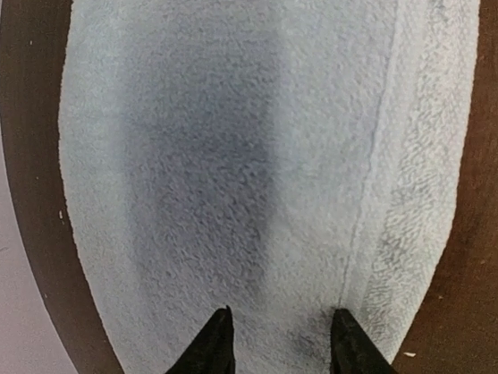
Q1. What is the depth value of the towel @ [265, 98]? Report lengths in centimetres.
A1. 8.6 cm

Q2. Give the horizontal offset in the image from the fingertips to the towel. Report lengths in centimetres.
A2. left 0.5 cm

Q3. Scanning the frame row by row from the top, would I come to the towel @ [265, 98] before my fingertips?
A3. yes

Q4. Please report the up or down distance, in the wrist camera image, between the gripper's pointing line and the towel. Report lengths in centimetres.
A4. up 7.0 cm

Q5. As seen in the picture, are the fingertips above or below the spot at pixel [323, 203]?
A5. below

